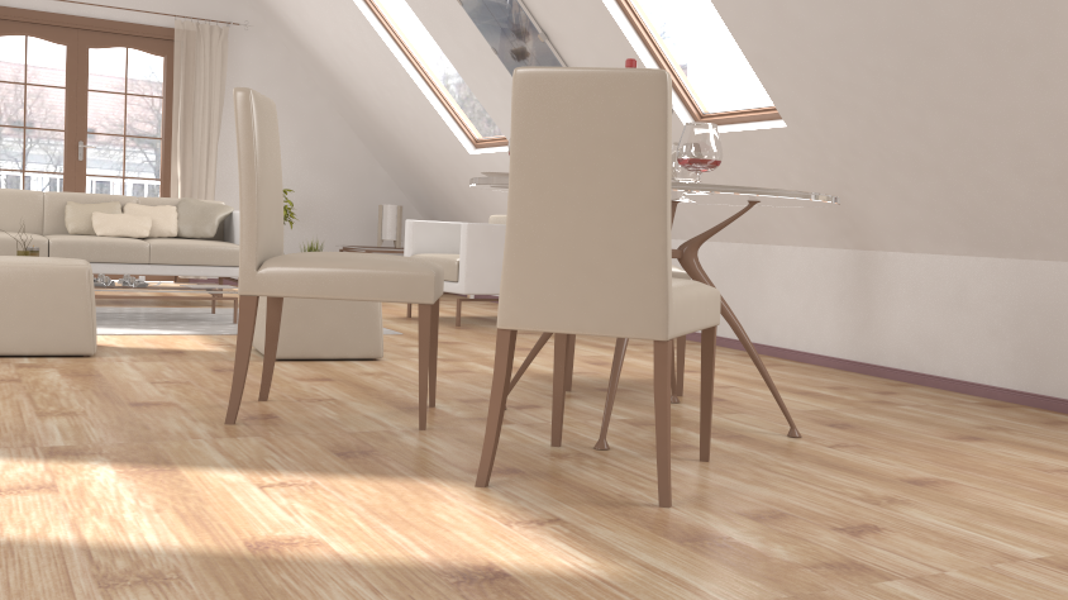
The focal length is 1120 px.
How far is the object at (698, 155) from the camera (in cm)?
328.3
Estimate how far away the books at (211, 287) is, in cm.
647.0
